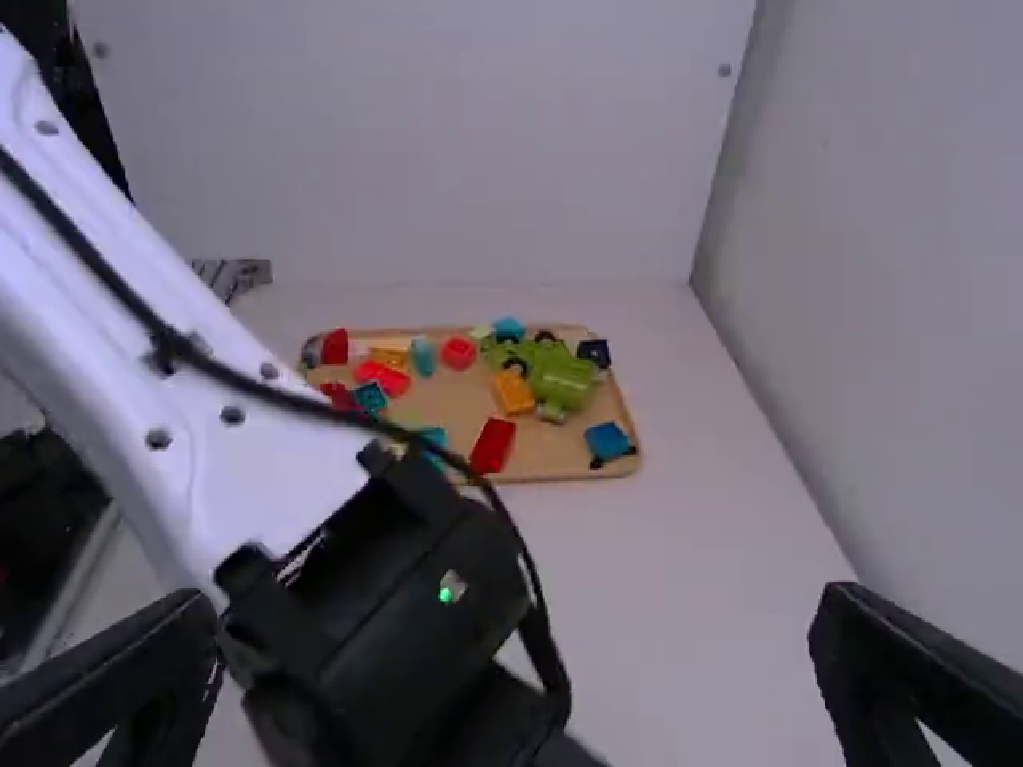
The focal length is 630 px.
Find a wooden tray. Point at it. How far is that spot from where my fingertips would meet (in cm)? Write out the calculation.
Where the fingertips would meet: pixel (518, 620), depth: about 9.5 cm
Wooden tray: pixel (453, 400), depth: about 72.4 cm
Ahead = object depth - fingertip depth = 72.4 - 9.5 = 62.9 cm
Right of the fingertips: about -7.0 cm
Down from the fingertips: about -2.4 cm
Total distance = sqrt(ahead^2 + right^2 + down^2) = sqrt(62.9^2 + (-7.0)^2 + (-2.4)^2) = 63.3 cm
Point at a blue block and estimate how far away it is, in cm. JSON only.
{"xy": [424, 350], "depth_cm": 75.2}
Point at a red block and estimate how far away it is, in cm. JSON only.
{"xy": [491, 448], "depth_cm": 63.9}
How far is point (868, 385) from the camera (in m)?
0.59
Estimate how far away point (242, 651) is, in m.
0.16
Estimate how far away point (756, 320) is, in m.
0.81
